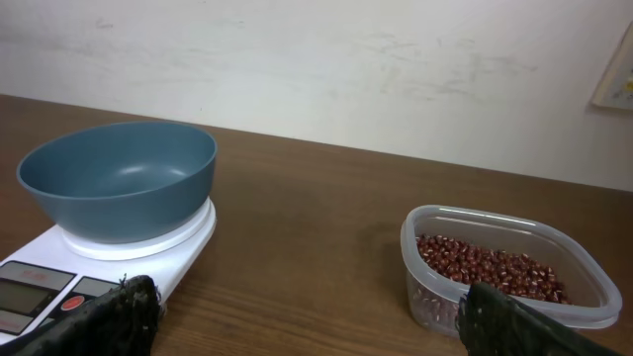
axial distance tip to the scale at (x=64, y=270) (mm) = 148
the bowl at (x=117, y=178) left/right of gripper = left
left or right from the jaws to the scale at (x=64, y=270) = left
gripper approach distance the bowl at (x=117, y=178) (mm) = 263
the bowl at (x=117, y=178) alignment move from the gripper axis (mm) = 230 left / 84 down
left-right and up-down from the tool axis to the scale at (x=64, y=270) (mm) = 221 left / 121 down
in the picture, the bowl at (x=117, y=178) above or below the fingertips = above
